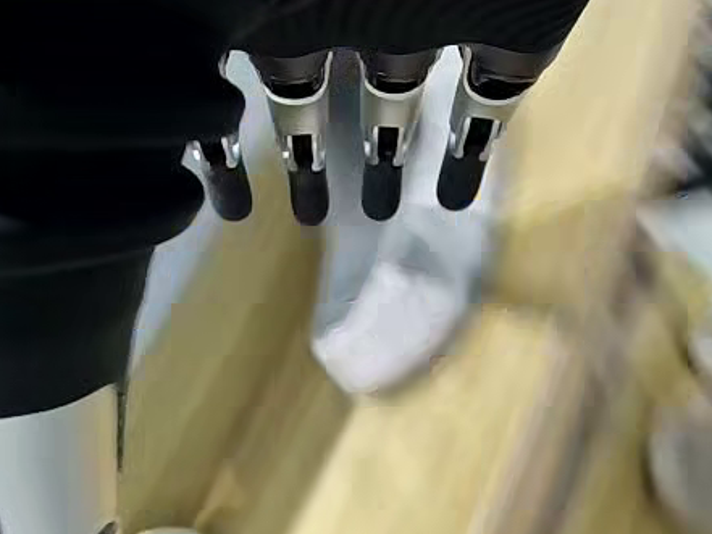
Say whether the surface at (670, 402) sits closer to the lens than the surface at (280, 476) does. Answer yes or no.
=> yes
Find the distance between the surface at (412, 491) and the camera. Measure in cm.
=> 13.5
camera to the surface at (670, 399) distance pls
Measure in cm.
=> 12.5
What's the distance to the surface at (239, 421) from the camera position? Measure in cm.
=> 17.8
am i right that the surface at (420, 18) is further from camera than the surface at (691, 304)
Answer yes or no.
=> no
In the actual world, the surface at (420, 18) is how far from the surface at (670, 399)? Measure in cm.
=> 10.6
